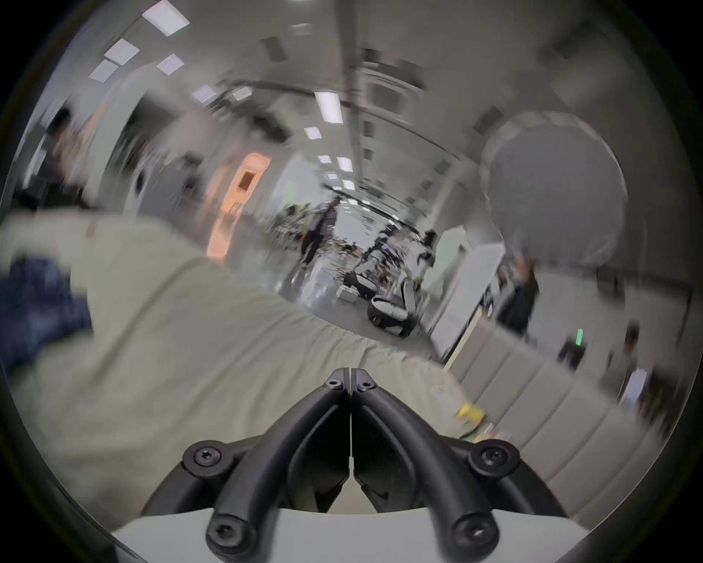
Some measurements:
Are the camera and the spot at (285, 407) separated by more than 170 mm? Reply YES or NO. YES.
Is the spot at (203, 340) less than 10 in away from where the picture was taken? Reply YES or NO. NO.
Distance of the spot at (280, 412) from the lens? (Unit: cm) Depth: 40.5 cm.
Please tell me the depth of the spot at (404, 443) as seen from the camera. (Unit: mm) About 53 mm from the camera.
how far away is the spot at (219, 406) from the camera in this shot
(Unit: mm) Close to 325 mm.
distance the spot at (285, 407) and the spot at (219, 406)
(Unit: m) Roughly 0.162 m.
